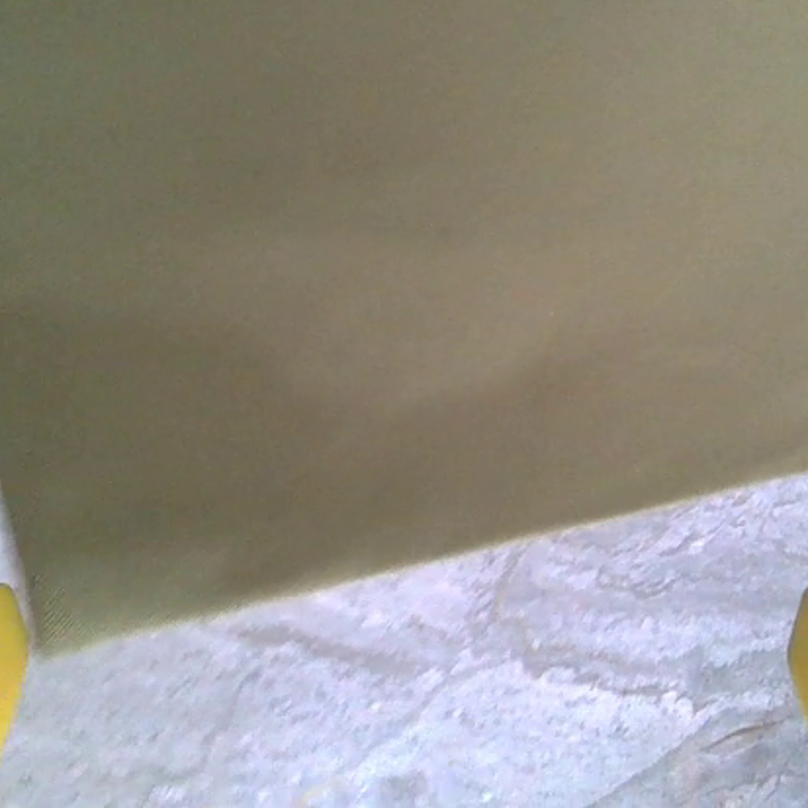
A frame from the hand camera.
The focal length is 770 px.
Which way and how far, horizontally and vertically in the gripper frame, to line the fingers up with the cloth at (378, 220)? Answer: 0.5cm left, 3.5cm up
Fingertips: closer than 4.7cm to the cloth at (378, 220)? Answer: Nope
